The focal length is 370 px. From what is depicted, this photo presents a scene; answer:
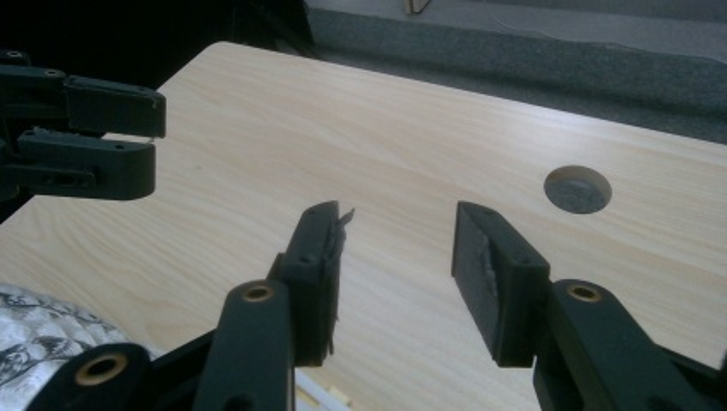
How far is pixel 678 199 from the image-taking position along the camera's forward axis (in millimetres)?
278

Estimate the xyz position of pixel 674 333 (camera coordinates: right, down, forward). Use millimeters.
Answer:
(195, 80, 231)

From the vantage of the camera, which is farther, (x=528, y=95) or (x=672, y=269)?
(x=528, y=95)

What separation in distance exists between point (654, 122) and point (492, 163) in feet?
3.348

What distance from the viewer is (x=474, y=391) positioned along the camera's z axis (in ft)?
0.779

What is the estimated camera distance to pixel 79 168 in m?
0.138

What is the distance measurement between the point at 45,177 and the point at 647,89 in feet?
4.639

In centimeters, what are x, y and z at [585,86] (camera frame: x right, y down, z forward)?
(70.3, -37.5, 116.8)

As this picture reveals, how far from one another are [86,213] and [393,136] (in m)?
0.353

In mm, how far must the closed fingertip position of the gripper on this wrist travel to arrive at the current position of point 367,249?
203

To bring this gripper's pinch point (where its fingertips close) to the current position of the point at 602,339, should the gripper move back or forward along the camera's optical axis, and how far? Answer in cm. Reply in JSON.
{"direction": "back", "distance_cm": 5.5}

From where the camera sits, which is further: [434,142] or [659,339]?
[434,142]

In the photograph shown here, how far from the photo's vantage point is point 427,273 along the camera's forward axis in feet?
0.948

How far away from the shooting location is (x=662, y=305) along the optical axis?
24.1cm

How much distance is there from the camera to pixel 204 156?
426mm

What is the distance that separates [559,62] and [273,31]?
1.040 m

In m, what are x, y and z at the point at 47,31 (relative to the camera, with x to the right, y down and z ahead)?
(-0.747, -0.411, 0.876)

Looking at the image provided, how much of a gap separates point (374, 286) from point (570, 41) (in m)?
1.385

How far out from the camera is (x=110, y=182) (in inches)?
5.68

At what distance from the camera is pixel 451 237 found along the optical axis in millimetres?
302

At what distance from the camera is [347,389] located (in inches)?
10.02

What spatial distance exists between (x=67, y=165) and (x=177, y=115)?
38.7 centimetres

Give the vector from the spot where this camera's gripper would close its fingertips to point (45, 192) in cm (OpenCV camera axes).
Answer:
(-12.7, -1.1, 2.5)

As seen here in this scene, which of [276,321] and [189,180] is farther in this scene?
[189,180]

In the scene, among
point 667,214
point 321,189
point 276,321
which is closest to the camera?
point 276,321

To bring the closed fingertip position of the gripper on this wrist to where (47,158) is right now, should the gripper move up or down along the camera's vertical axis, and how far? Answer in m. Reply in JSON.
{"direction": "up", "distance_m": 0.023}

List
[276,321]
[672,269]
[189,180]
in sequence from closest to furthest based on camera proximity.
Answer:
1. [276,321]
2. [672,269]
3. [189,180]
